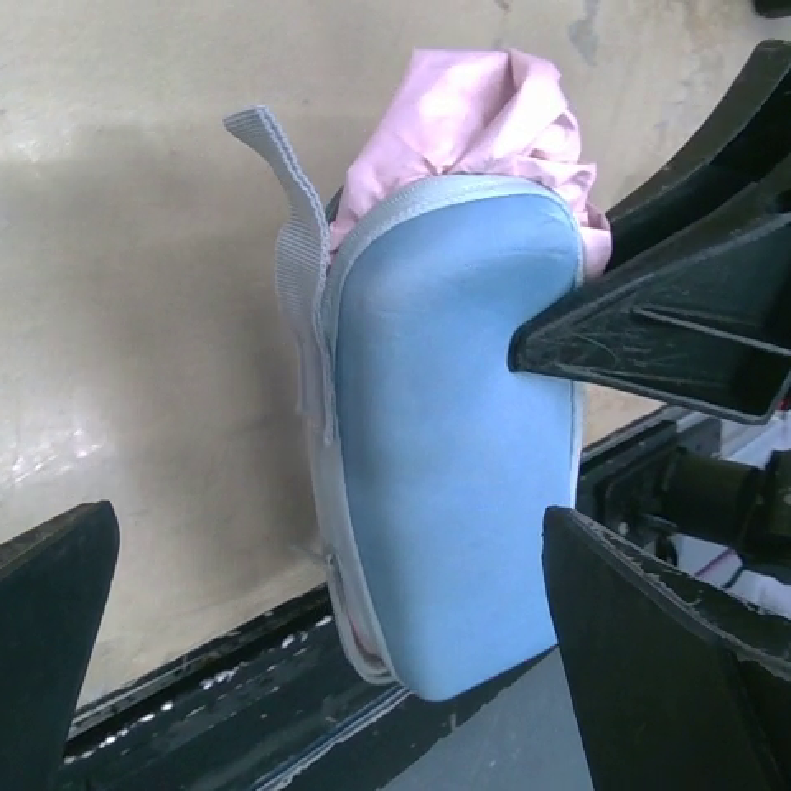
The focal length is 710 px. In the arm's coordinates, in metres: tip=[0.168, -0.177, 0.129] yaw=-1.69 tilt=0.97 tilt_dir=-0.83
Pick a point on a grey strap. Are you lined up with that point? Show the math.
Grey strap: pixel (302, 243)
Where the gripper would land if lowered straight down: (82, 427)
Error right in the image ≈ 0.021 m
Error up in the image ≈ 0.058 m
Image right, in the arm's axes = (cos(yaw), sin(yaw)) = (cos(-1.69), sin(-1.69)) = (-0.119, -0.993)
Image up, in the arm's axes = (-sin(yaw), cos(yaw)) = (0.993, -0.119)
Move = error right × image right + error up × image up = 0.021 × (-0.119, -0.993) + 0.058 × (0.993, -0.119) = (0.055, -0.028) m
Target = tip + move = (0.168, -0.177) + (0.055, -0.028) = (0.223, -0.205) m
Distance to move = √(0.055² + (-0.028)²) = 0.062 m
Lined up (within 0.02 m)? 0.062 ≥ 0.02, so no
